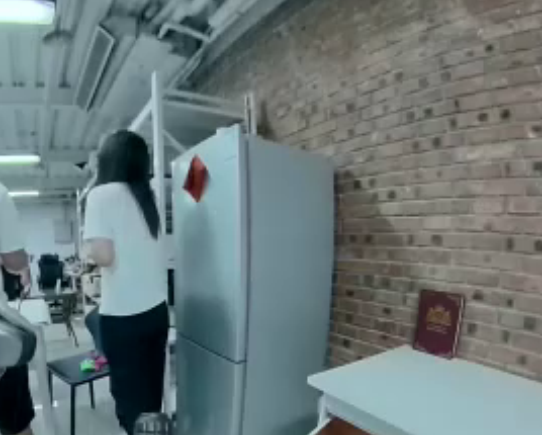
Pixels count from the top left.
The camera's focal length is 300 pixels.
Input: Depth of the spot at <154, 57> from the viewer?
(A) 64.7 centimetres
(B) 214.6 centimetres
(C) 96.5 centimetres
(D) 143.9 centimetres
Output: B
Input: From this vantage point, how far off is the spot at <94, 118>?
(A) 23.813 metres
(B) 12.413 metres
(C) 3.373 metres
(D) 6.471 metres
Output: C
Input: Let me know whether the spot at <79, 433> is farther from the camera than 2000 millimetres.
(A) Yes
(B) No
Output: B
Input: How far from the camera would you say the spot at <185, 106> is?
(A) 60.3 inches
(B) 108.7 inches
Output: A
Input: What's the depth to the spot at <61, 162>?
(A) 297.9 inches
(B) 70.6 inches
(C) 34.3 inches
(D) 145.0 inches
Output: D
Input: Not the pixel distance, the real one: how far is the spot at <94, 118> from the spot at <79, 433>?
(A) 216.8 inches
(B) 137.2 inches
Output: B
